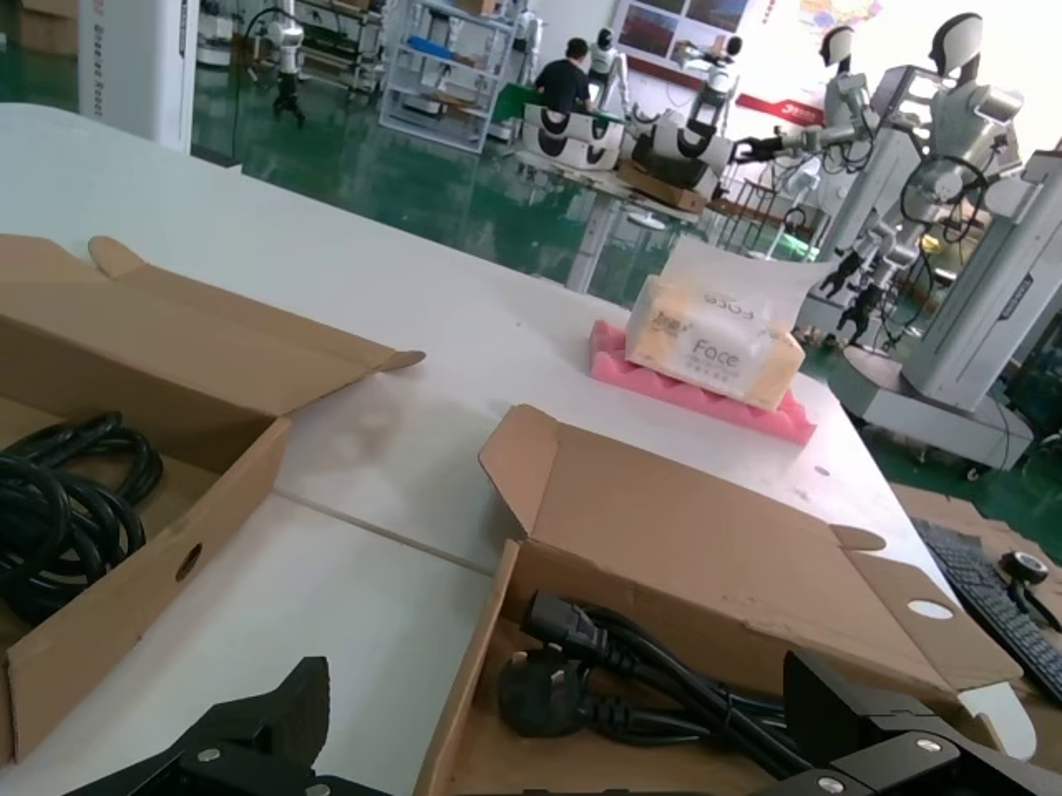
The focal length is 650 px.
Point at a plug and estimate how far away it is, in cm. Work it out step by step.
Pixel: (540, 684)
Edge pixels: (540, 650), (540, 737)
Apparent size = 737 - 650 = 87 px
Physical size ≈ 3.8 cm
Distance from the camera = focal length · physical size / apparent size = 650 · 3.8 / 87 = 28.4 cm
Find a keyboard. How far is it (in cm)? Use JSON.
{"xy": [974, 579], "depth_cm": 124.4}
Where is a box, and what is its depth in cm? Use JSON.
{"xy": [204, 368], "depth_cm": 39.2}
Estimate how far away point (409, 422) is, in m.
0.48
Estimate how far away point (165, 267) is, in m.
0.59
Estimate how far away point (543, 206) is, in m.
5.10
